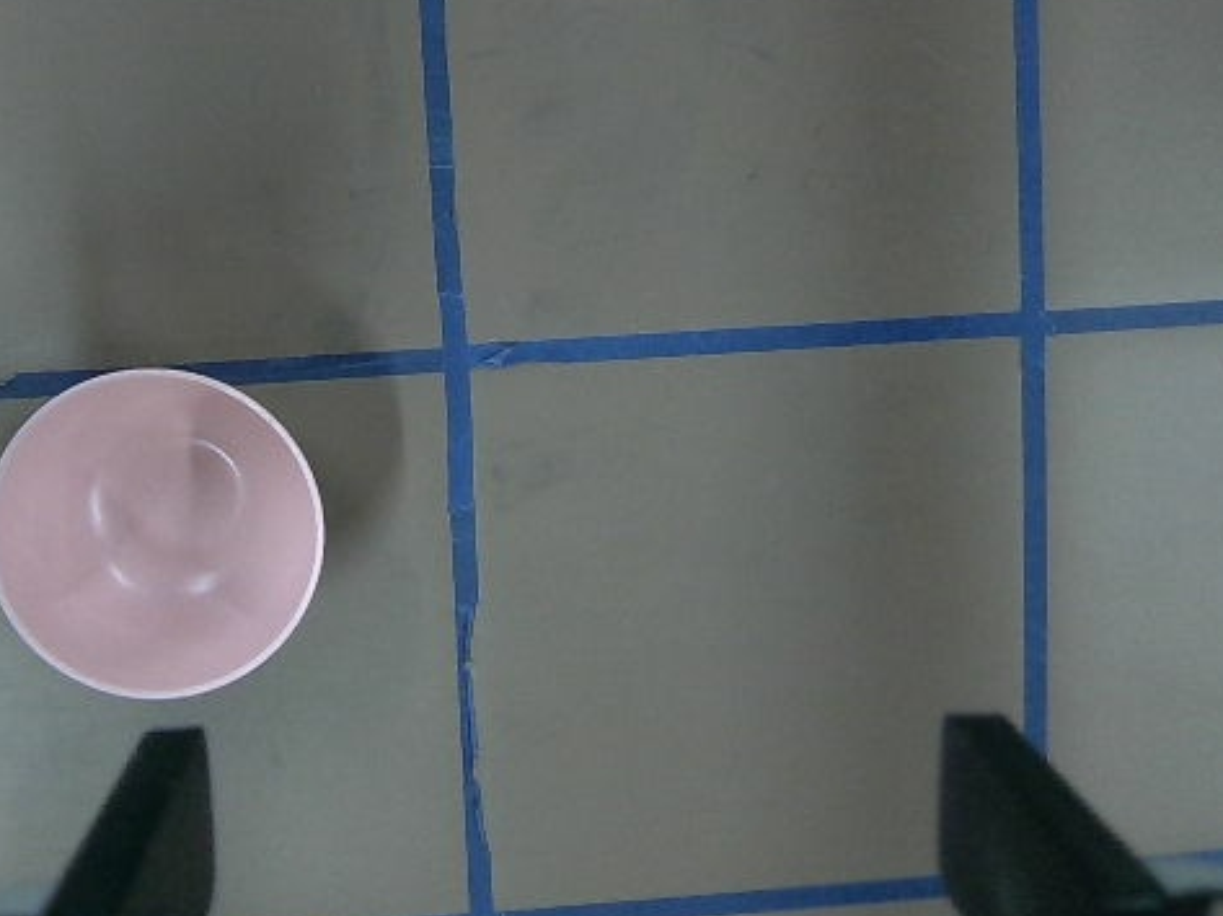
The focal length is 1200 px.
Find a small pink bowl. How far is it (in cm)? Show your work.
Pixel: (153, 508)
Opposite edges: (153, 371), (153, 697)
Size in the image = 697 − 371 = 326 px
Physical size ≈ 11.9 cm
Distance from the camera = focal length × physical size / size in the image = 1200 × 11.9 / 326 = 43.8 cm
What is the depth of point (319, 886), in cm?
50.0
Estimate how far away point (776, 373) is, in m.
0.49
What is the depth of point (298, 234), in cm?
47.7
